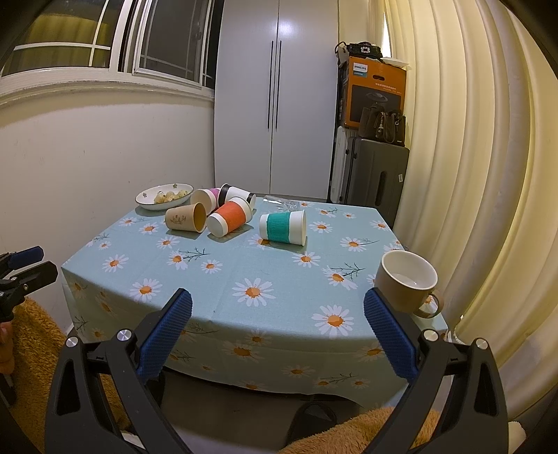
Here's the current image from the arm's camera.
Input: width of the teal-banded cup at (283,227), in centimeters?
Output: 6.0cm.
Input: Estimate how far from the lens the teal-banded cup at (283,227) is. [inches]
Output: 16.7in.
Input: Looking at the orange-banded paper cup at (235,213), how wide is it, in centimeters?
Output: 6.0cm.
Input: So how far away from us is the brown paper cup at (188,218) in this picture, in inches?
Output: 17.5in.
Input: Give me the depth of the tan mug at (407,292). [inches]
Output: 9.5in.
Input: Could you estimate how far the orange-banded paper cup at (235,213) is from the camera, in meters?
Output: 0.470m.
